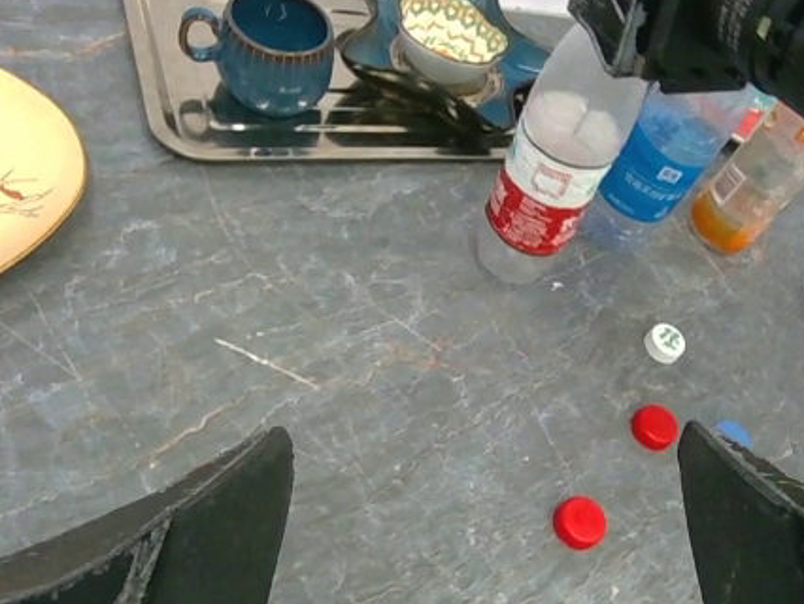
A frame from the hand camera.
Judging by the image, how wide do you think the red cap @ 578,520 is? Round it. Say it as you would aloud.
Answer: three centimetres
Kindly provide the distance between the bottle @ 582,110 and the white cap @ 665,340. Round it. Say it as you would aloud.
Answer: twenty-one centimetres
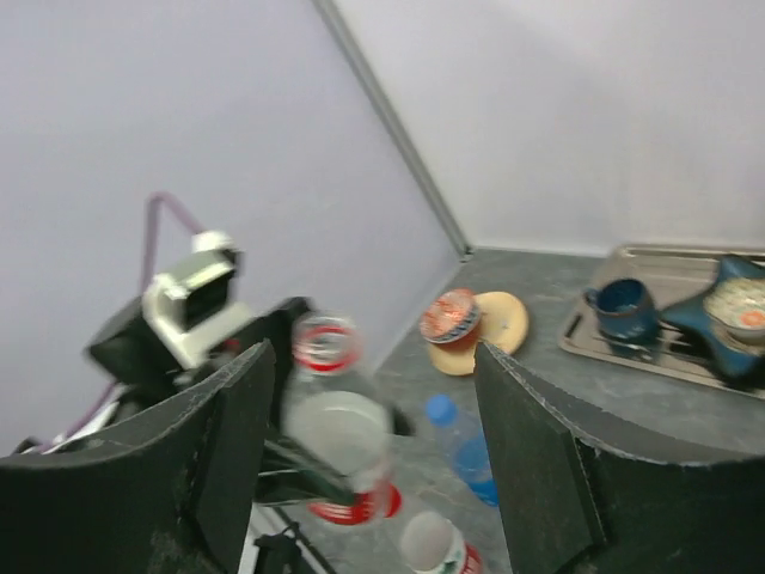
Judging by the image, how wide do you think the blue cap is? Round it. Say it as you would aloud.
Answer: four centimetres
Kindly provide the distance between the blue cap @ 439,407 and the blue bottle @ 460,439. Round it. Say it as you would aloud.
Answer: five centimetres
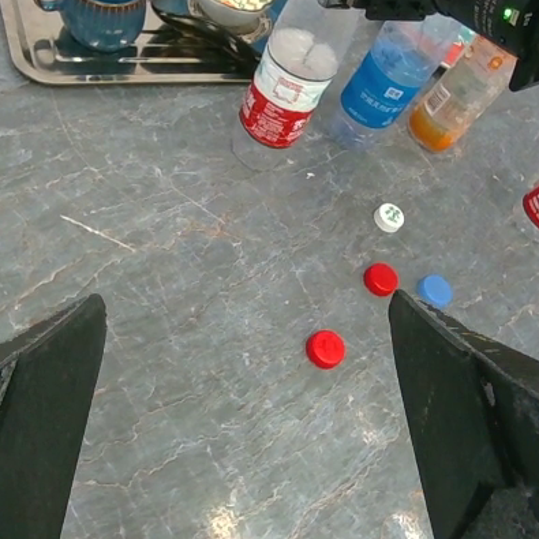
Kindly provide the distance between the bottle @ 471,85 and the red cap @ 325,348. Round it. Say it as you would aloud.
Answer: thirty-three centimetres
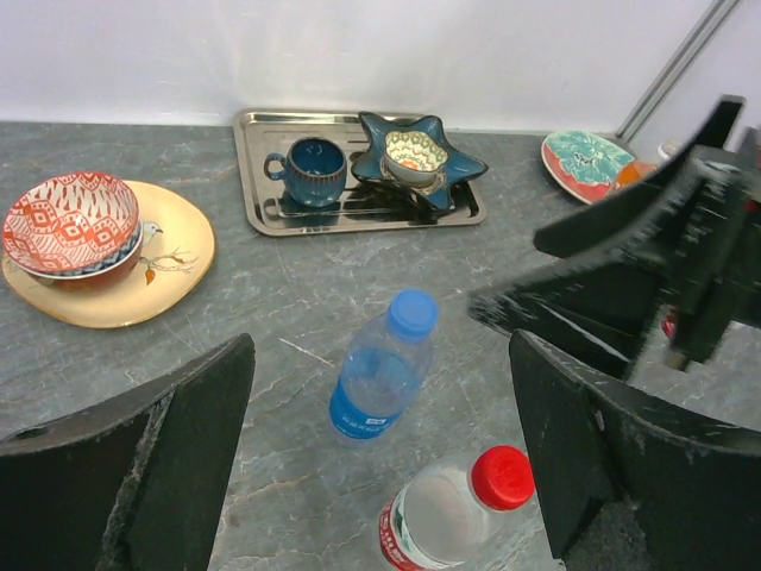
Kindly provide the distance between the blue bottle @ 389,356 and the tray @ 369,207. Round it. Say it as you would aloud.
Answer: thirty-seven centimetres
